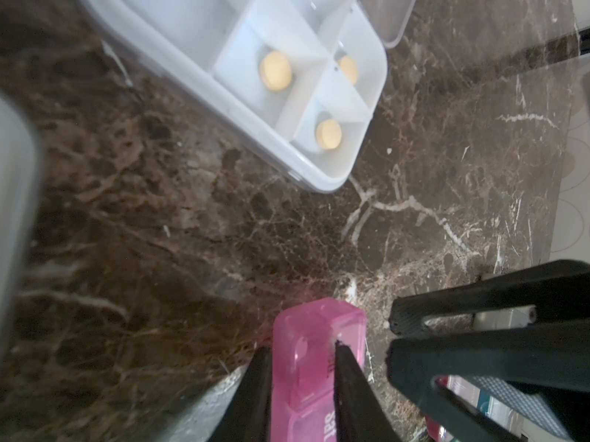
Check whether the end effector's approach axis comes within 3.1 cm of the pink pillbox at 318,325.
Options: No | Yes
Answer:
Yes
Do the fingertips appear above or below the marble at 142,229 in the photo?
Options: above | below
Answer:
below
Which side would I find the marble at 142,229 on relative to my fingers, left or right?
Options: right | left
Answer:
left
